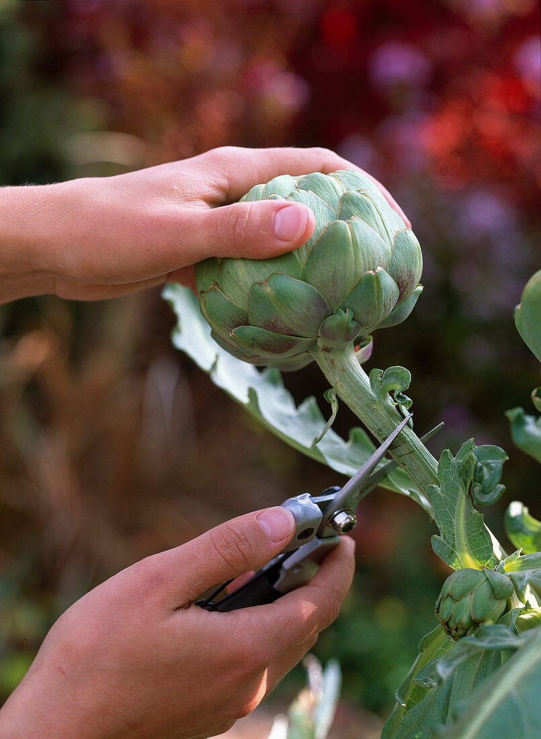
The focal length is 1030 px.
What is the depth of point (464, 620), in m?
0.333
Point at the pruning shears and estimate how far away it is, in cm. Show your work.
Location: (310, 535)
Opposite edges: (228, 611), (440, 424)
Size in pixels = √((440 - 228)² + (611 - 424)²) = 283 px
True size ≈ 11.4 cm
Distance = focal length × true size / size in pixels = 1030 × 11.4 / 283 = 41.5 cm
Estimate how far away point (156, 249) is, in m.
0.437
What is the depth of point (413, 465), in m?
0.370
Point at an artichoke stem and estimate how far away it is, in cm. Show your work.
Location: (377, 413)
Opposite edges: (318, 346), (436, 484)
Size in pixels = √((436 - 318)² + (484 - 346)²) = 182 px
True size ≈ 6.6 cm
Distance = focal length × true size / size in pixels = 1030 × 6.6 / 182 = 37.4 cm
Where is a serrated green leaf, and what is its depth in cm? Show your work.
Location: (271, 398)
Opposite edges: (162, 293), (428, 508)
Size in pixels = √((428 - 162)² + (508 - 293)²) = 342 px
True size ≈ 15.0 cm
Distance = focal length × true size / size in pixels = 1030 × 15.0 / 342 = 45.2 cm
